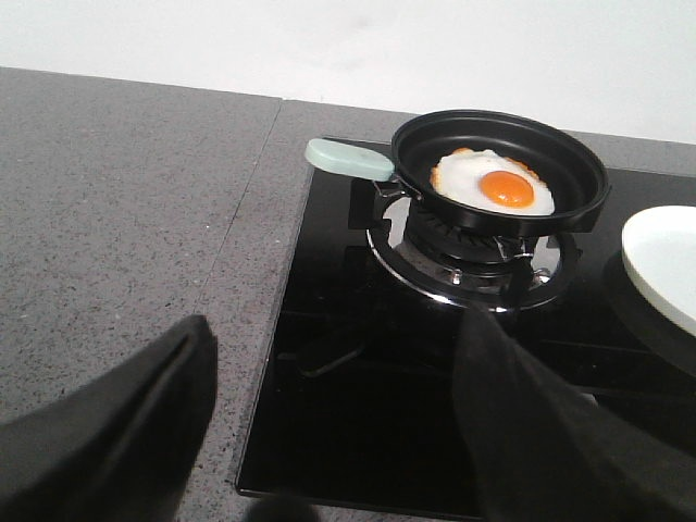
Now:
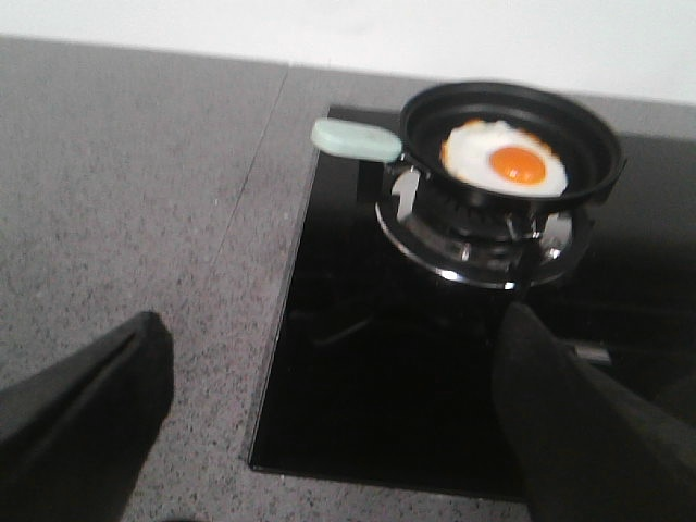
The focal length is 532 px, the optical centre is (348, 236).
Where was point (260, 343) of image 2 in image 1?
[249, 365]
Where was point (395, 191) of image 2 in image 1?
[386, 218]
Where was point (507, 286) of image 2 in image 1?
[498, 310]
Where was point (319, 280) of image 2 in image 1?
[310, 303]
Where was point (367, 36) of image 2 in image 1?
[358, 72]
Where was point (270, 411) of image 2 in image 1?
[258, 434]
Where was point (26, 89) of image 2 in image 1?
[21, 118]
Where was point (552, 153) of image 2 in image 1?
[539, 180]
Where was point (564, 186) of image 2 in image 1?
[552, 209]
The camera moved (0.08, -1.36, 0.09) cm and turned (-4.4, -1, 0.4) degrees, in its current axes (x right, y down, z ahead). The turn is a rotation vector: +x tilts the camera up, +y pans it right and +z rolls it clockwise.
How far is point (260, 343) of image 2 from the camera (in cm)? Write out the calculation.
Match in image 1: (249, 365)
Lens distortion: small
With the camera's turn undone = (249, 365) rotated by (4.4, 1, -0.4) degrees = (261, 323)
Shift in y = 323 − 343 = -20 px
Pixels from centre = 323 − 236 = 87 px
Depth = (focal length × move down − pixels from centre × move ahead) / shift = (532 × (-1.36) − 87 × 0.09) / (-20) = (-723.52 − 7.83) / (-20) = -731.35 / (-20) = 36.6 cm
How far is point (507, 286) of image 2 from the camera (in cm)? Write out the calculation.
Match in image 1: (498, 310)
Lens distortion: small
With the camera's turn undone = (498, 310) rotated by (4.4, 1, -0.4) degrees = (507, 268)
Shift in y = 268 − 286 = -18 px
Pixels from centre = 268 − 236 = 32 px
Depth = (focal length × move down − pixels from centre × move ahead) / shift = (532 × (-1.36) − 32 × 0.09) / (-18) = (-723.52 − 2.88) / (-18) = -726.4 / (-18) = 40.4 cm
